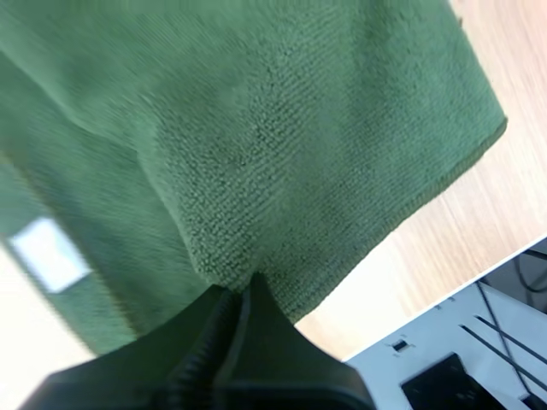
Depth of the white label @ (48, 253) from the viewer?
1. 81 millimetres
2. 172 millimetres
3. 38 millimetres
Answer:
2
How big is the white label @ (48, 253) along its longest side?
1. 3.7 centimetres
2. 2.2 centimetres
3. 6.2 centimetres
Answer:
1
